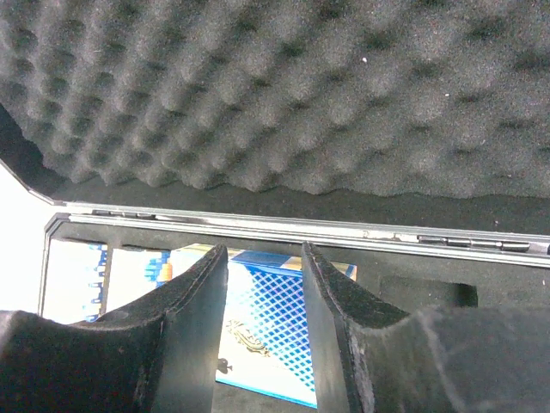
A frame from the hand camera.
> What depth does the camera see pixel (202, 379) at?
about 9.7 cm
> Nearer to camera: pixel (430, 121), or pixel (364, 234)?
pixel (430, 121)
> For this photo, is pixel (386, 27) or pixel (106, 339) closer to the camera?
pixel (106, 339)
